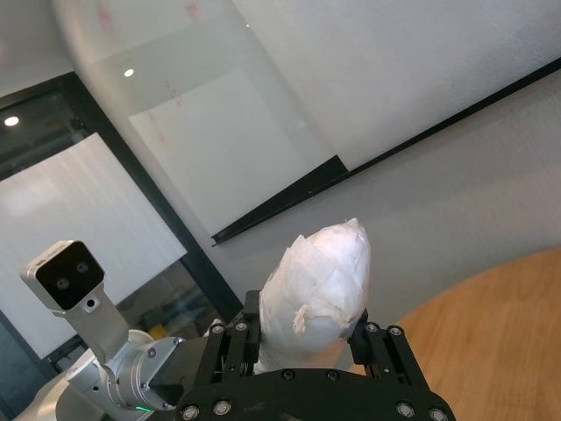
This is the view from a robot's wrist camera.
Q1. how far is it the spot at (177, 180) to the sandbag at (321, 273)
Use mm. Leave out the unit.
A1. 1797

Q2. Depth ordering question: the spot at (205, 388) in front of the sandbag at (321, 273) relative to the camera?
A2. yes

Q3. In terms of distance to the camera, which is greater: the spot at (530, 89) or the spot at (382, 117)?
A3. spot at (382, 117)

Q4. the spot at (177, 180) or the spot at (145, 229) nearer to camera
A4. spot at (177, 180)

Q5. What's the extra depth of the spot at (4, 89) beyond the spot at (401, 160)? Use mm. Leave out the unit.
A5. 1327

